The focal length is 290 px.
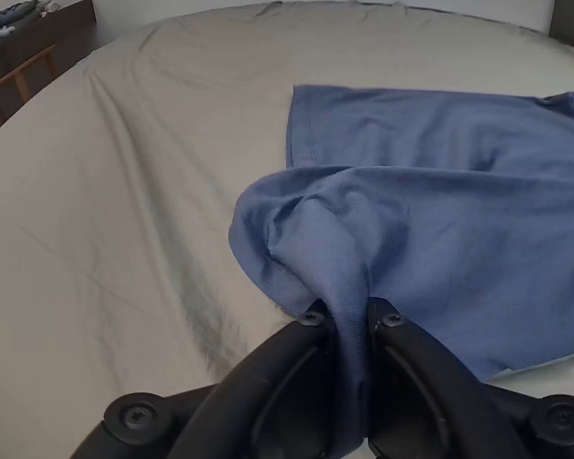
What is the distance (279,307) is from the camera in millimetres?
172

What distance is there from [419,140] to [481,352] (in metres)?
0.200

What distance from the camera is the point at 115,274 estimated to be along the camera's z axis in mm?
204

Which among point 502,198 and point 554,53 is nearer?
point 502,198

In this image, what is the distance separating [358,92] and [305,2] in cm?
91.4

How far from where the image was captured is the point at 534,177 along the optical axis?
0.186 meters

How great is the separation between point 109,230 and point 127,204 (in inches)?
1.24

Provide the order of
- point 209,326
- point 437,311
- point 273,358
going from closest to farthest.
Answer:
1. point 273,358
2. point 437,311
3. point 209,326

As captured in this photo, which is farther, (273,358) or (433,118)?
(433,118)

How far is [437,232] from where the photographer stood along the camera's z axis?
0.572 feet

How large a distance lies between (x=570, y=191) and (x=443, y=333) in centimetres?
18.9

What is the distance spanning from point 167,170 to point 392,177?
8.44 inches

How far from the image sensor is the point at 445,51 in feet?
1.470

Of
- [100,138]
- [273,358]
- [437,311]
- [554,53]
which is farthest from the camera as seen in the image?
[554,53]

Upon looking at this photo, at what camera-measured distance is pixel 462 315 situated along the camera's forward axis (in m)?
0.148

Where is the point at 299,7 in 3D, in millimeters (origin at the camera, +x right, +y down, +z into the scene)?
(7, -796, 827)

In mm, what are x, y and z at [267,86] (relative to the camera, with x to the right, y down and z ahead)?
(-34, -201, 375)

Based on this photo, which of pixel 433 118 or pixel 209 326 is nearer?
pixel 209 326

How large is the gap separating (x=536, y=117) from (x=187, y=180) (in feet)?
1.407

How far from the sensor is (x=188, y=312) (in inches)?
7.11

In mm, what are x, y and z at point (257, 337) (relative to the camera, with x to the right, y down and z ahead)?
(-19, 64, 167)

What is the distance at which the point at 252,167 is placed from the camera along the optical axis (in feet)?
0.857

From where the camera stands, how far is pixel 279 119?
0.310 m
